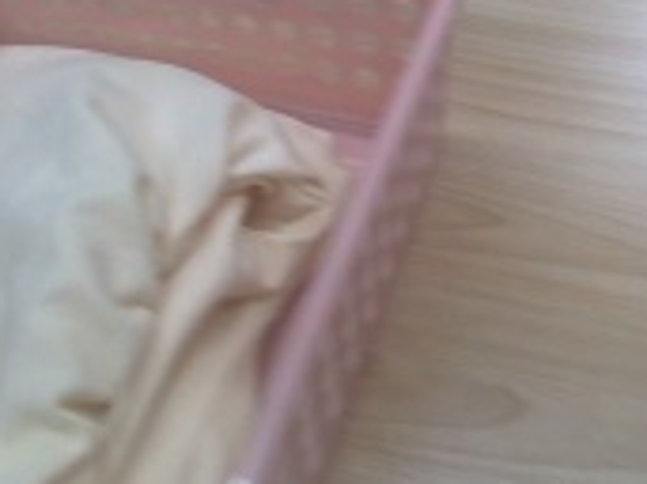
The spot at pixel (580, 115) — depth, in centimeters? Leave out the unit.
29.8
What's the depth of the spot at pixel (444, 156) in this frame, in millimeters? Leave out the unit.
293
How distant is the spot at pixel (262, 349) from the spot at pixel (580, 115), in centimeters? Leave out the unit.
14.6
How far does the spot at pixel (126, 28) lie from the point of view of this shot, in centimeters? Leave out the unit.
30.8
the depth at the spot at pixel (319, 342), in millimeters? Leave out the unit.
168
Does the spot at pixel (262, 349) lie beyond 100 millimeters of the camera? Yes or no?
yes
